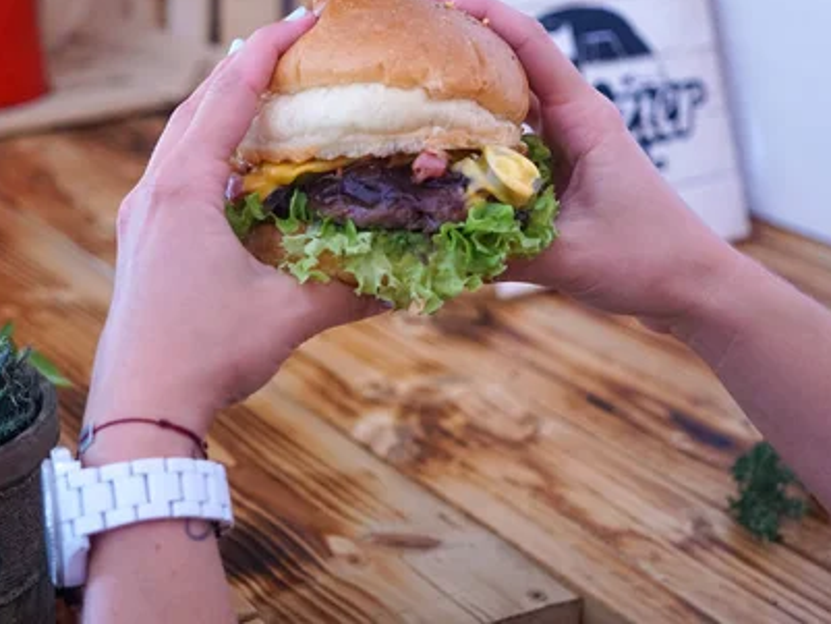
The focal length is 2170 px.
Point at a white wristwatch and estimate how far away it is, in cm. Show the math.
Pixel: (123, 502)
Endpoints: (44, 521), (226, 479)
Size in the image = sqrt((226 - 44)^2 + (521 - 479)^2) = 187 px
Actual size: about 6.3 cm
Depth = focal length * actual size / size in the image = 2170 * 6.3 / 187 = 73.1 cm
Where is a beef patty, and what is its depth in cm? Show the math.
Pixel: (380, 197)
Endpoints: (272, 193), (465, 204)
Size in the image = sqrt((465 - 272)^2 + (204 - 193)^2) = 193 px
Actual size: about 7.6 cm
Depth = focal length * actual size / size in the image = 2170 * 7.6 / 193 = 85.5 cm
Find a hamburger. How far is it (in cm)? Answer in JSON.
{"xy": [392, 152], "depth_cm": 85.8}
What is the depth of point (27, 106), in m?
1.603
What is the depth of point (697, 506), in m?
0.983
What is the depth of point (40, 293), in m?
1.211
